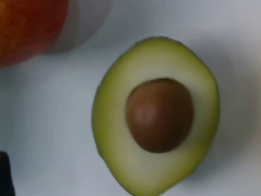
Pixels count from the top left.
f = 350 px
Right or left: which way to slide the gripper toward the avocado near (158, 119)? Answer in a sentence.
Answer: From the hand's current position, the avocado near (158, 119) is to the right.
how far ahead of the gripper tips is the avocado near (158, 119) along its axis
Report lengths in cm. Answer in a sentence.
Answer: The forward distance from the fingertips along the gripper's axis to the avocado near (158, 119) is 4.2 cm.
